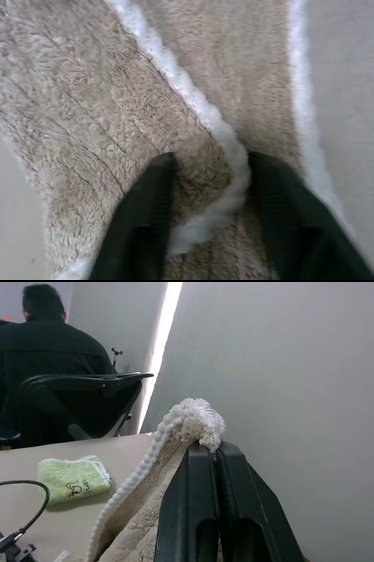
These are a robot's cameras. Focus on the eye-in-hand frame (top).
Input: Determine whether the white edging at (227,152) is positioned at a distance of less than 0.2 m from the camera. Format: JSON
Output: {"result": true}
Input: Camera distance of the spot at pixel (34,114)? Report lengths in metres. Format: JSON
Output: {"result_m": 0.095}
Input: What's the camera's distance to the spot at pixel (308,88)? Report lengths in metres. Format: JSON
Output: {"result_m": 0.103}
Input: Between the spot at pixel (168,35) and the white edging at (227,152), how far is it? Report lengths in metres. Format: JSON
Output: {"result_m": 0.055}
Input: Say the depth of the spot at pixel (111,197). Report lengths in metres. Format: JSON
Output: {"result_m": 0.092}
